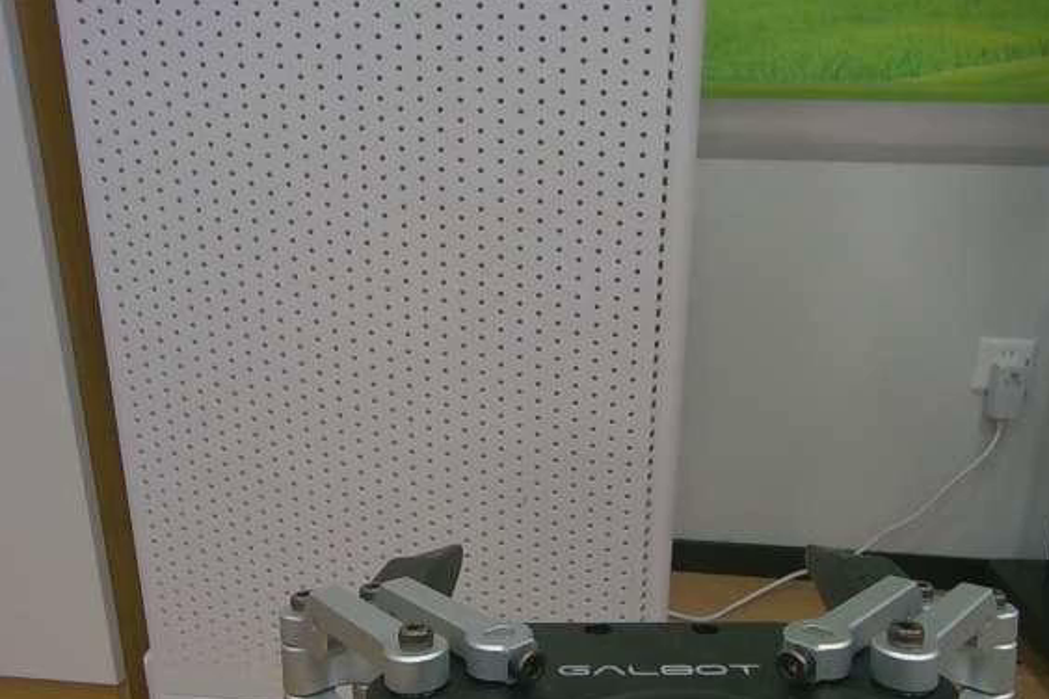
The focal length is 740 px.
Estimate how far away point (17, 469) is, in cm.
76.6
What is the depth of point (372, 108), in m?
0.615
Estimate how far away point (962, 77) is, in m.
1.042
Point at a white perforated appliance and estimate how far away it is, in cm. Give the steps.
Position in the image: (371, 305)
Endpoints: (106, 335), (681, 335)
Size in the image = 681 - 106 = 575 px
Physical size ≈ 54.0 cm
Depth = focal length * physical size / size in the image = 740 * 54.0 / 575 = 69.5 cm
